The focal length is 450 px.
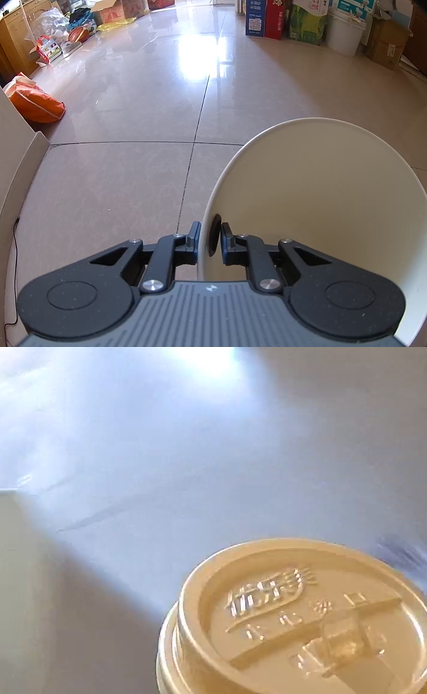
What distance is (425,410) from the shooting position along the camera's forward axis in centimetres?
53.8

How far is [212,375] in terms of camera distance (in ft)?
2.576

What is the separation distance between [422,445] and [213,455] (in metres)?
0.301

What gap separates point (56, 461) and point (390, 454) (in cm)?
66.2

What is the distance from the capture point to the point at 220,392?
0.746 metres

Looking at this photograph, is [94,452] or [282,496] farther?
[94,452]

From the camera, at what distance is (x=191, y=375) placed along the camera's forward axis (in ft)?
2.676

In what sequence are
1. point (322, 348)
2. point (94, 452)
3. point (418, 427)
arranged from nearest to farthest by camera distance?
point (418, 427)
point (322, 348)
point (94, 452)

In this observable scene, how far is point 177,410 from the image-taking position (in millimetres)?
775

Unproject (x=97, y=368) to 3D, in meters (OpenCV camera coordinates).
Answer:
(-0.291, -0.373, 1.026)

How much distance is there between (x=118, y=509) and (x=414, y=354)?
0.516 meters

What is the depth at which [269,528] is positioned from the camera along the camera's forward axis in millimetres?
553

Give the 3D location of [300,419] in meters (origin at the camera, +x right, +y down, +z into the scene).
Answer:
(0.119, -0.147, 0.627)

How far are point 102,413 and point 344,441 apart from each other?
0.532 metres

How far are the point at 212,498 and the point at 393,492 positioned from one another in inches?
9.69

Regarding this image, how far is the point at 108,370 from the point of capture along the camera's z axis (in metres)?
0.993

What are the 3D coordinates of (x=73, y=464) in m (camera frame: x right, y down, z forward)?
(-0.279, -0.118, 0.856)

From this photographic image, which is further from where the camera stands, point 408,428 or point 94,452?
point 94,452

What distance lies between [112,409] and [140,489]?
0.263 m

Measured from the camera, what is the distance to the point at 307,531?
0.525 m

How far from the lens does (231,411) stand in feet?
2.320

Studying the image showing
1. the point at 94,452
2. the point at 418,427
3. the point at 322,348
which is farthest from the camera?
the point at 94,452
